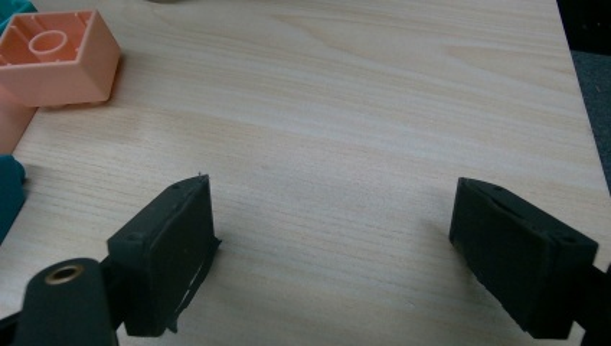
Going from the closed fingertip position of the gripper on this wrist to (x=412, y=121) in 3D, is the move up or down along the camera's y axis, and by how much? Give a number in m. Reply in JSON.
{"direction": "up", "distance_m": 0.029}

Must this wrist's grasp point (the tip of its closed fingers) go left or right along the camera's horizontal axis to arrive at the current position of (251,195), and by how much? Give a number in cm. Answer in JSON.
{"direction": "left", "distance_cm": 2.8}

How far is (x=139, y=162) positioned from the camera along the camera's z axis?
11.7 centimetres

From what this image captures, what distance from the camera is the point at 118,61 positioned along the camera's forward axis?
0.474ft

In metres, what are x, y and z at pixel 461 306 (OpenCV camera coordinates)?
(0.047, 0.040, 0.093)

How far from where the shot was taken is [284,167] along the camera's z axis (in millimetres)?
116

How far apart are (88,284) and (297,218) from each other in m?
0.065

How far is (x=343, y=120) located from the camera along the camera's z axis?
127 millimetres

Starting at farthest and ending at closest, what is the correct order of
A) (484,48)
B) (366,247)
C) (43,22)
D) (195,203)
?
(484,48) → (43,22) → (366,247) → (195,203)

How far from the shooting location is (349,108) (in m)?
0.130

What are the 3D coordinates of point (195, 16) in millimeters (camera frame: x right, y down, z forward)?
(-56, -81, 161)

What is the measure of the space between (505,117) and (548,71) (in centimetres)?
3.9

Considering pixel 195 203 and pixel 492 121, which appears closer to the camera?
pixel 195 203

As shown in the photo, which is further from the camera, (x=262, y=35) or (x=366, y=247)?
(x=262, y=35)

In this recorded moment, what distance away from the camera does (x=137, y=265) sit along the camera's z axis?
0.187 ft

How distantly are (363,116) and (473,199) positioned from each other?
6.0 centimetres

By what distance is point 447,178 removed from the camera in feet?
0.375

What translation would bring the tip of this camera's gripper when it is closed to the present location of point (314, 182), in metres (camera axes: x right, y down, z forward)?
(-0.005, -0.005, 0.001)

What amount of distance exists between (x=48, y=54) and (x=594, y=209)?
20.3 cm

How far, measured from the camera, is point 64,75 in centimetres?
11.3

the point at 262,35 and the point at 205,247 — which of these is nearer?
the point at 205,247

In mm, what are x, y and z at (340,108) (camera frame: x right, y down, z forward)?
(15, -27, 130)

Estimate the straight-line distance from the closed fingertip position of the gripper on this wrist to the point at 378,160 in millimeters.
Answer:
24

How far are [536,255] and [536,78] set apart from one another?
0.376 feet

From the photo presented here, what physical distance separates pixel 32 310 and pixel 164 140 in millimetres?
84

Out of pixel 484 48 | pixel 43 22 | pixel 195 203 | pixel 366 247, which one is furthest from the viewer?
pixel 484 48

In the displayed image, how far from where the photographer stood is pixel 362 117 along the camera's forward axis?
12.8 centimetres
